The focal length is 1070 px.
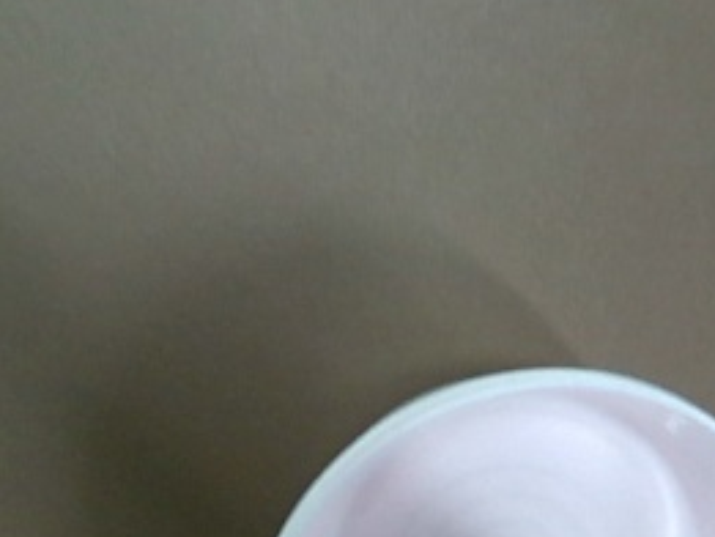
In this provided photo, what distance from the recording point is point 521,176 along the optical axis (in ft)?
0.808

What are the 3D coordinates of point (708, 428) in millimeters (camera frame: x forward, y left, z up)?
(220, -75, -34)

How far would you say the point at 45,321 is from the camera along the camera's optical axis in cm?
24.6

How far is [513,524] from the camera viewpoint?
0.806 ft

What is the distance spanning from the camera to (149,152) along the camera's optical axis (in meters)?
0.241

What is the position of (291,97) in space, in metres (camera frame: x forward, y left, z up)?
(0.241, 0.014, 0.039)

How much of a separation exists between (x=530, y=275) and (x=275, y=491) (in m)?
0.079

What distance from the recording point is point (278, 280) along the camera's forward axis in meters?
0.247

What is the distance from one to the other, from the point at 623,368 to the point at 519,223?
4.4 cm

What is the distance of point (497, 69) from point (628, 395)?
80mm

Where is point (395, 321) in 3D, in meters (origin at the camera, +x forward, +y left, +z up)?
(0.250, -0.010, -0.012)

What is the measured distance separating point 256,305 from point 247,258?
11mm

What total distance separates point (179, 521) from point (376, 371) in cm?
5.8

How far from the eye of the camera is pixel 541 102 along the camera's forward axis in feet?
0.801

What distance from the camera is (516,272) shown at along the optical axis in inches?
9.83

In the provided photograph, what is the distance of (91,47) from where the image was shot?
0.237 metres

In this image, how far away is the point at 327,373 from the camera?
25.1 centimetres

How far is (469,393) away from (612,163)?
0.065m
